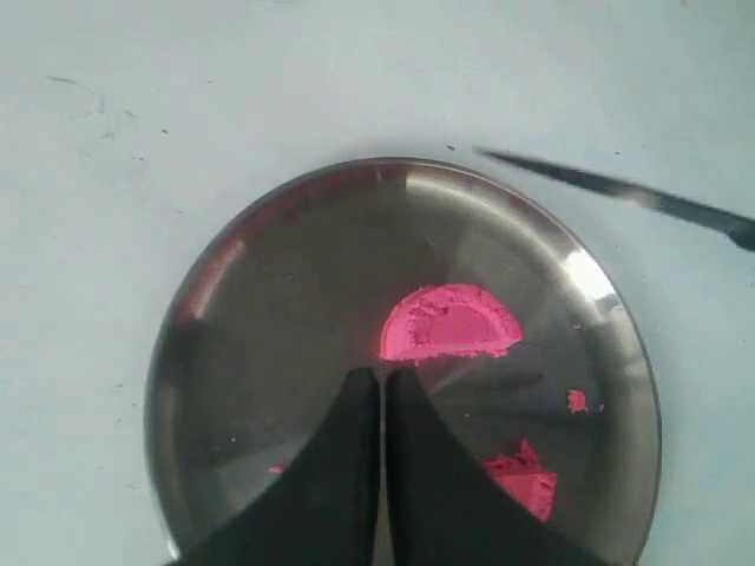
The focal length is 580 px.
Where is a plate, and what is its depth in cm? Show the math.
Location: (281, 307)
Endpoints: (155, 349), (649, 365)
Size in pixels = sqrt((649 - 155)**2 + (365 - 349)**2) = 494 px
Actual size ~ 26.2 cm
Depth = focal length * actual size / size in pixels = 580 * 26.2 / 494 = 30.8 cm
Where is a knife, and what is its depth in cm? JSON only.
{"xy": [735, 226], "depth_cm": 38.9}
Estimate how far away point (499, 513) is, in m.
0.069
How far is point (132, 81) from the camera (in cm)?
32.2
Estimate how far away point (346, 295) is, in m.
0.314
